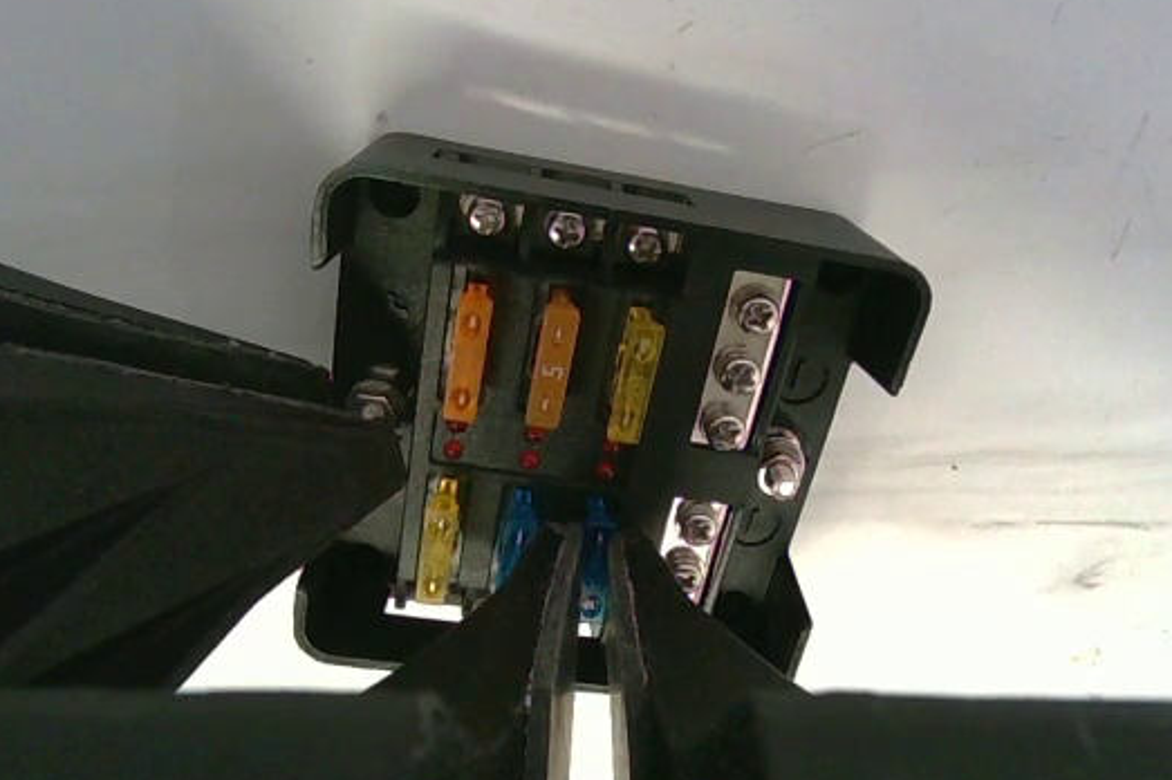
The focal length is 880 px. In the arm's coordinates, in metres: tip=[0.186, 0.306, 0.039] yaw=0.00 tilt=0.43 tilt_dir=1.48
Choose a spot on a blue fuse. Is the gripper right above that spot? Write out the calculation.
Blue fuse: pixel (521, 521)
Where the gripper would land: (575, 544)
Offset right in the image ≈ -0.008 m
Offset up in the image ≈ 0.006 m
Image right, in the arm's axes = (cos(yaw), sin(yaw)) = (cos(0.00), sin(0.00)) = (1.000, 0.000)
Image up, in the arm's axes = (-sin(yaw), cos(yaw)) = (0.000, 1.000)
Move = offset right × image right + offset up × image up = -0.008 × (1.000, 0.000) + 0.006 × (0.000, 1.000) = (-0.008, 0.006) m
New position = tip + move = (0.186, 0.306) + (-0.008, 0.006) = (0.178, 0.312) m
Distance to move = √((-0.008)² + 0.006²) = 0.010 m
Lined up (within 0.02 m)? 0.010 < 0.02, so yes
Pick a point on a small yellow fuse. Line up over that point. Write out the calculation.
Small yellow fuse: pixel (639, 348)
Where the gripper would land: (575, 544)
Offset right in the image ≈ 0.011 m
Offset up in the image ≈ 0.035 m
Image right, in the arm's axes = (cos(yaw), sin(yaw)) = (cos(0.00), sin(0.00)) = (1.000, 0.000)
Image up, in the arm's axes = (-sin(yaw), cos(yaw)) = (0.000, 1.000)
Move = offset right × image right + offset up × image up = 0.011 × (1.000, 0.000) + 0.035 × (0.000, 1.000) = (0.011, 0.035) m
New position = tip + move = (0.186, 0.306) + (0.011, 0.035) = (0.197, 0.341) m
Distance to move = √(0.011² + 0.035²) = 0.037 m
Lined up before moving (within 0.02 m)? 0.037 ≥ 0.02, so no
